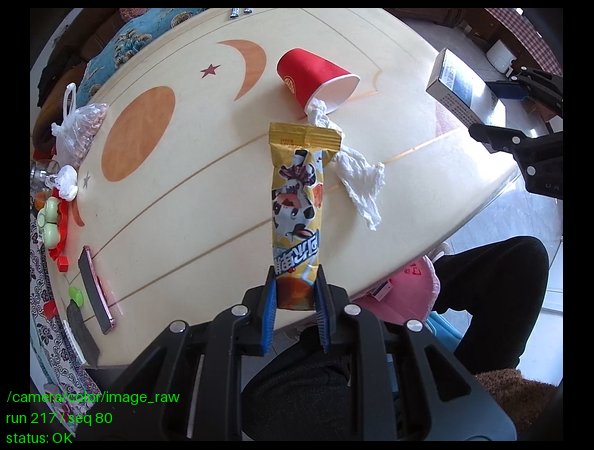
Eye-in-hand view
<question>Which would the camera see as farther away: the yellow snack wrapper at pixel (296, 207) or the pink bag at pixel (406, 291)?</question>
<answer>The farther one is the pink bag.</answer>
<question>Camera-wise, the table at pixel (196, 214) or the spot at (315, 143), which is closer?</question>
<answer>The spot at (315, 143).</answer>
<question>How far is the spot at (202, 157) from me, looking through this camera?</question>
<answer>Its depth is about 23.9 centimetres.</answer>
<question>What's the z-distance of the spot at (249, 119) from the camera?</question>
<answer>It's 24.1 centimetres away.</answer>
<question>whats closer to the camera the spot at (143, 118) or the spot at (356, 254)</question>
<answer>I'd say the spot at (356, 254).</answer>
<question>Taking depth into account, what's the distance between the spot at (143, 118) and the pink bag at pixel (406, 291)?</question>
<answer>I'd say 73.7 centimetres.</answer>
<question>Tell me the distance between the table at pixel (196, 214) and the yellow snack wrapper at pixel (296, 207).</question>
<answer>About 18.0 centimetres, straight-line.</answer>
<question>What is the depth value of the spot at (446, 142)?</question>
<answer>About 22.2 centimetres.</answer>
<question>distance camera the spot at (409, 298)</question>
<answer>Depth: 46.2 centimetres.</answer>
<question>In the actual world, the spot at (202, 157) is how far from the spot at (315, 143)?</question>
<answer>Just about 19.5 centimetres.</answer>
